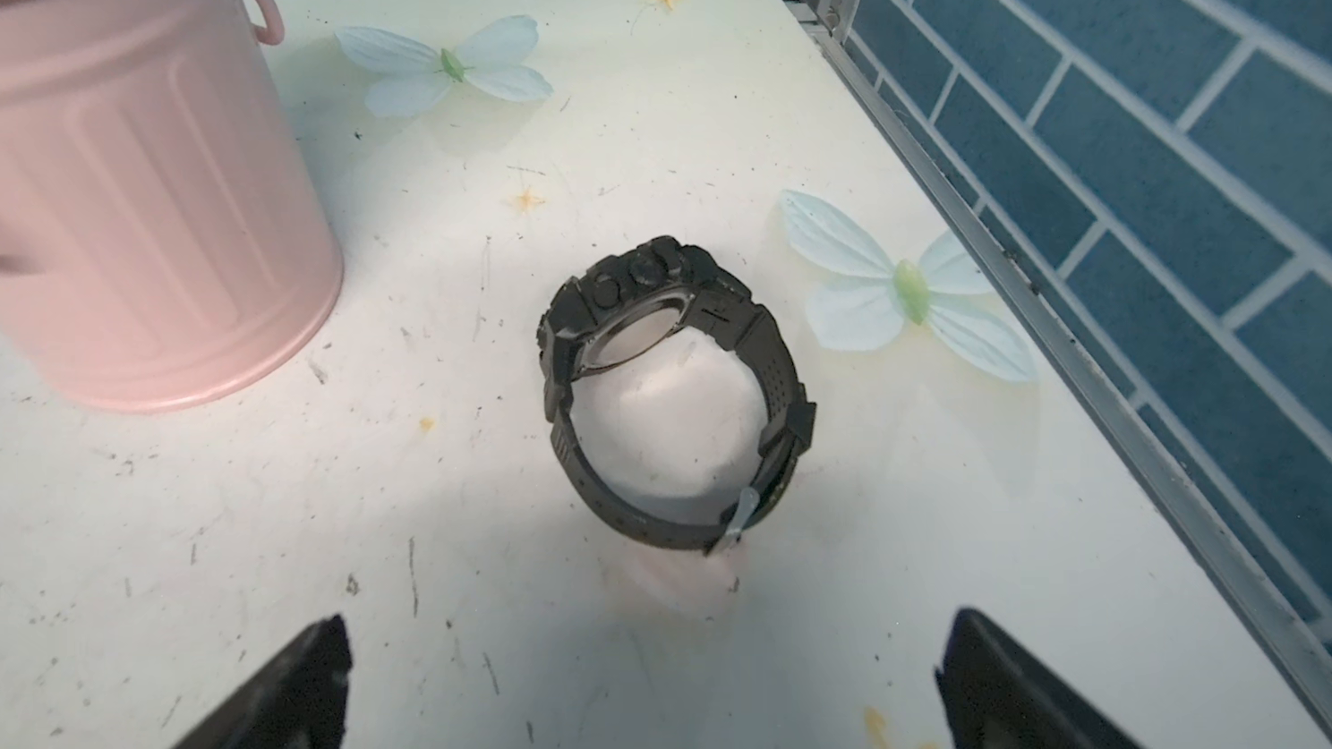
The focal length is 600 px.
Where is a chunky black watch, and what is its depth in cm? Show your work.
Pixel: (658, 282)
Edge pixels: (559, 460), (779, 333)
Size in the image = √((779 - 559)² + (460 - 333)²) = 254 px
Physical size ≈ 7.7 cm
Depth = focal length · physical size / size in the image = 600 · 7.7 / 254 = 18.2 cm
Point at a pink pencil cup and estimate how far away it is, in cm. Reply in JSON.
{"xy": [43, 129], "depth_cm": 12.3}
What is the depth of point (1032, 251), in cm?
33.1
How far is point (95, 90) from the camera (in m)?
0.124
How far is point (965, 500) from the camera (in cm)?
19.5
